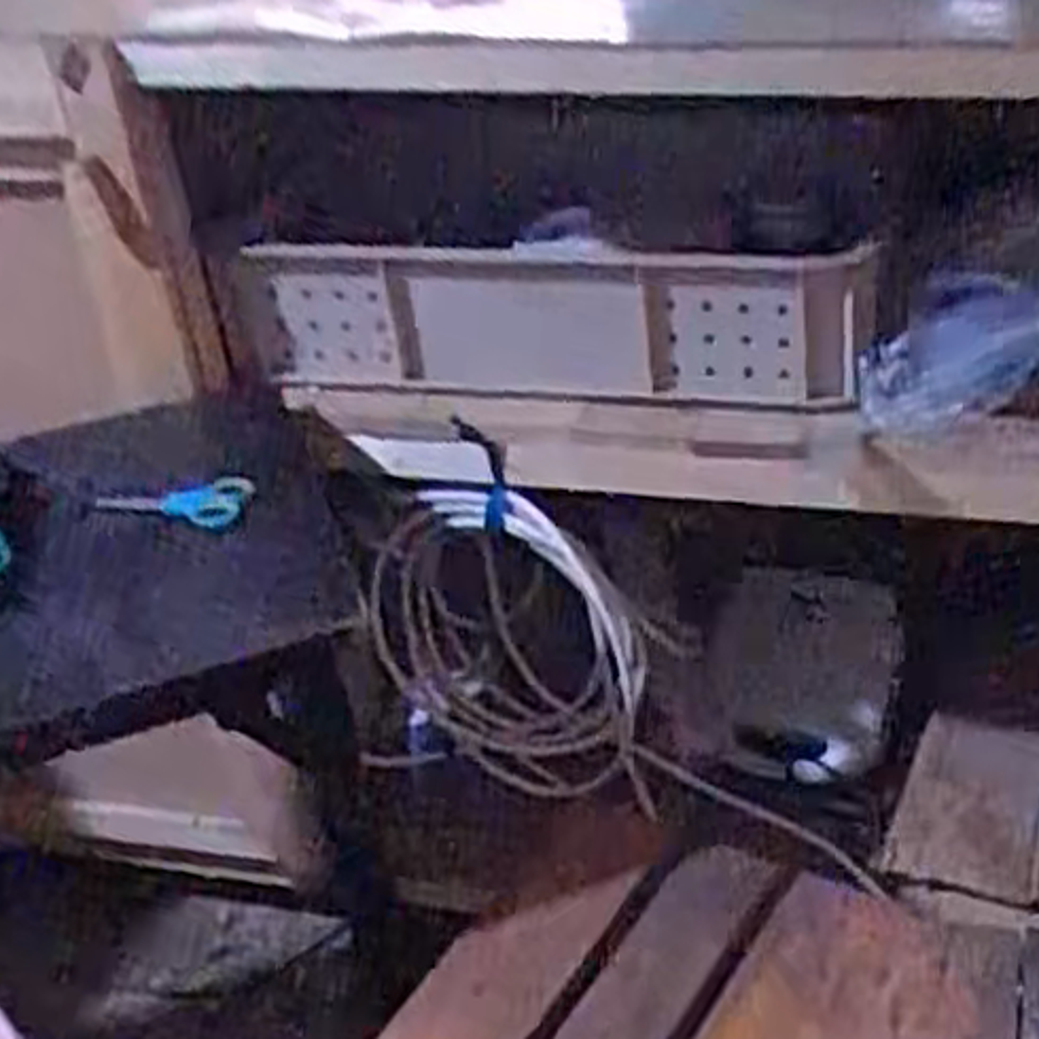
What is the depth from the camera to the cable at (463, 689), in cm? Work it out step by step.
Opposite edges: (388, 535), (653, 811)
Physical size across the line of sight ≈ 34.4 cm
Apparent size = √((653 − 388)² + (811 − 535)²) = 383 px
Focal length ≈ 1450 px
Depth = focal length × physical size / apparent size = 1450 × 34.4 / 383 = 130.2 cm
